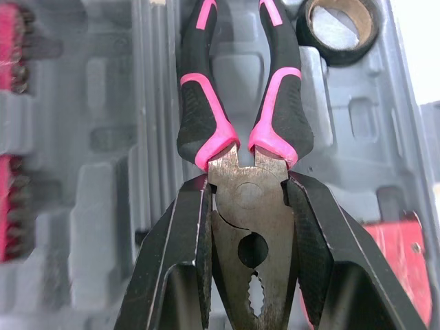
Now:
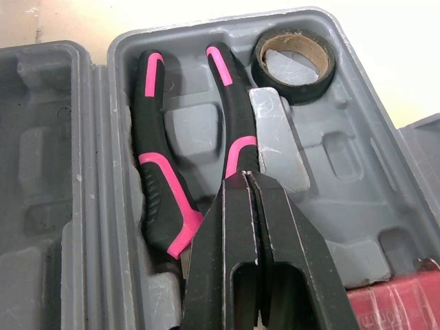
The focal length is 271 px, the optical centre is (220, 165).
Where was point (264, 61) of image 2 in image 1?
[311, 18]
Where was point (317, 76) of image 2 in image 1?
[358, 41]
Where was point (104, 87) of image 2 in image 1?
[163, 28]
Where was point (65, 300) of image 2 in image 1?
[132, 205]
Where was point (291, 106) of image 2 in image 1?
[327, 68]
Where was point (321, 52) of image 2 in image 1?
[366, 17]
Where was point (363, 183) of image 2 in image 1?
[376, 146]
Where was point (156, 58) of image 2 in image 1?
[210, 2]
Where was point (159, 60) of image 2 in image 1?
[213, 5]
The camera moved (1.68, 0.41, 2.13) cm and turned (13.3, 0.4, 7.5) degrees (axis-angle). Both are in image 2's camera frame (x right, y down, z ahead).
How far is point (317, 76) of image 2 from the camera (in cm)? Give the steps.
Match in image 1: (358, 41)
Lens distortion: small
Corrected for the turn = (358, 41) rotated by (-13.3, -0.4, -7.5) degrees = (333, 96)
Disparity in y = 96 - 76 = 20 px
Pixels from centre = 96 - 165 = -69 px
Depth = (focal length * move down - pixels from centre * move ahead) / disparity = (271 * 0.41 - (-69) * 2.13) / 20 = (111.11 - (-146.97)) / 20 = 258.08 / 20 = 12.9 cm
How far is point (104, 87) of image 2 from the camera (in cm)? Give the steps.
Match in image 1: (163, 28)
Lens distortion: small
Corrected for the turn = (163, 28) rotated by (-13.3, -0.4, -7.5) degrees = (153, 107)
Disparity in x = 153 - 104 = 49 px
Pixels from centre = 153 - 220 = -67 px
Depth = (focal length * move right - pixels from centre * move ahead) / disparity = (271 * 1.68 - (-67) * 2.13) / 49 = (455.28 - (-142.71)) / 49 = 597.99 / 49 = 12.2 cm
